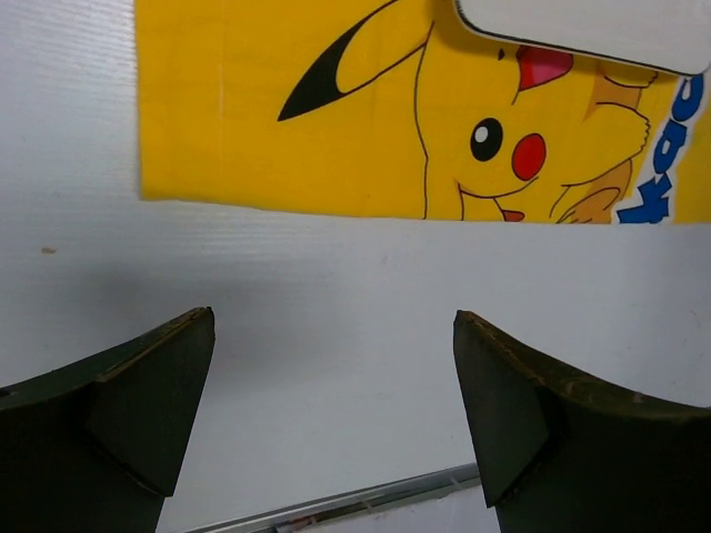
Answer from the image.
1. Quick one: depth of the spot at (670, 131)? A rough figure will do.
0.38 metres
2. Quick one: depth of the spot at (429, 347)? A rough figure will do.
0.35 metres
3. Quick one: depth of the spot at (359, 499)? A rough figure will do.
0.37 metres
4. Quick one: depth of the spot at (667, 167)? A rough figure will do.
0.39 metres
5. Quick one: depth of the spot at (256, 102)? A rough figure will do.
0.24 metres
